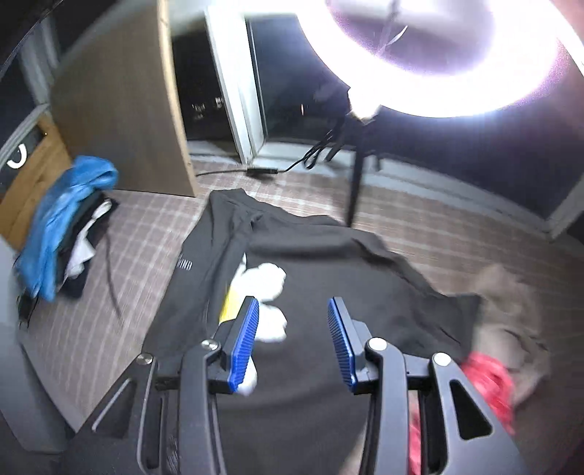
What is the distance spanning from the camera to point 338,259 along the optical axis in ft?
1.038

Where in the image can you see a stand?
(438, 55)

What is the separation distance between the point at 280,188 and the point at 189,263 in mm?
208

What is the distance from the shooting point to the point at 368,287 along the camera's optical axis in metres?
0.289

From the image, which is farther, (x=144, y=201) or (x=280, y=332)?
(x=144, y=201)

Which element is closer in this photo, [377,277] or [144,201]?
[377,277]

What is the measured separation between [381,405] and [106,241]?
536 mm

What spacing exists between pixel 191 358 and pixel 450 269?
372 mm

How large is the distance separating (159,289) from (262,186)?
25.8 cm

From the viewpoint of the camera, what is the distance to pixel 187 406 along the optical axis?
0.045 metres

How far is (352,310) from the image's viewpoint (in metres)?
0.274

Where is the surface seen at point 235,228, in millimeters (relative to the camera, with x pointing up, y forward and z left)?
(20, 355, 90)

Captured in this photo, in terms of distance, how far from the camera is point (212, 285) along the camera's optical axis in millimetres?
304

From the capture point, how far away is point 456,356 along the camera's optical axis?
19.5 centimetres

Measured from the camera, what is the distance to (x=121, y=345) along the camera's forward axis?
9.73 inches

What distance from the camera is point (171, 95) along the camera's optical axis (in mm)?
260

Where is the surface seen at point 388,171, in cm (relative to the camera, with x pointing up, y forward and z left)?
(13.9, 39.8, -19.5)
